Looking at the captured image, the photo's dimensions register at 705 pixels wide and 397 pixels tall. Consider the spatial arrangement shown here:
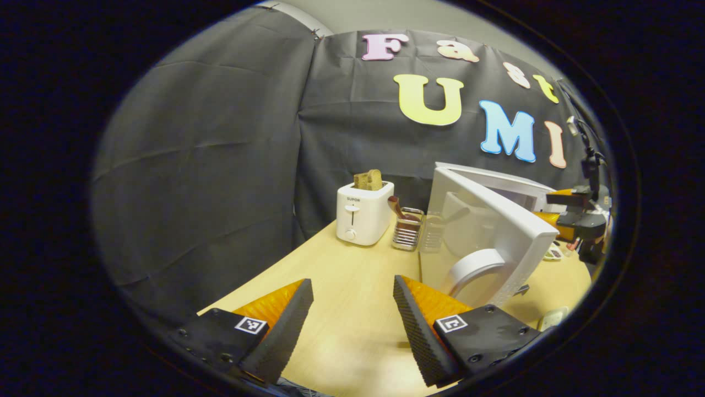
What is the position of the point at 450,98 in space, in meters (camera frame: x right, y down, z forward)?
(0.478, -0.581, 0.623)

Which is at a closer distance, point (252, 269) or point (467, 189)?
point (467, 189)

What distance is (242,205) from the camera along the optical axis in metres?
0.615

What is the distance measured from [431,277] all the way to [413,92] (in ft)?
2.898

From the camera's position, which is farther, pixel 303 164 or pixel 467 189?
pixel 303 164

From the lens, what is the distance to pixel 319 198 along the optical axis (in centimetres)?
95.0

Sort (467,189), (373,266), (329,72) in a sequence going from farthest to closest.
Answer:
(329,72), (373,266), (467,189)

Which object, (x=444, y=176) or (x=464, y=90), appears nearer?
(x=444, y=176)

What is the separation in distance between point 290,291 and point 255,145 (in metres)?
0.724

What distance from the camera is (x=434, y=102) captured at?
2.191ft

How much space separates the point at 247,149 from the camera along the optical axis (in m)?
0.593

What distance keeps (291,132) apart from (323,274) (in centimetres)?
78.3

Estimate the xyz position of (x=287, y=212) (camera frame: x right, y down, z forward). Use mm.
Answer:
(-344, 57, 871)

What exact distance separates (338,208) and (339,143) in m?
0.501

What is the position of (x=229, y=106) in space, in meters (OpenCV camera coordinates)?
(-0.474, -0.420, 0.451)

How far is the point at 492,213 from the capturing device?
12.8 centimetres

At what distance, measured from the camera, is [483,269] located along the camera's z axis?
9.3 centimetres

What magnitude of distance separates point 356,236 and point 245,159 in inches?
21.72

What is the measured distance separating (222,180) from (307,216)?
562 millimetres

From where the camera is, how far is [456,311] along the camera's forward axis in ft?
0.235

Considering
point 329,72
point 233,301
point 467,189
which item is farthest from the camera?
point 329,72

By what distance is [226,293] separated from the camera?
504 millimetres

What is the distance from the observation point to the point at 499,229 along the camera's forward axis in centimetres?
11.0
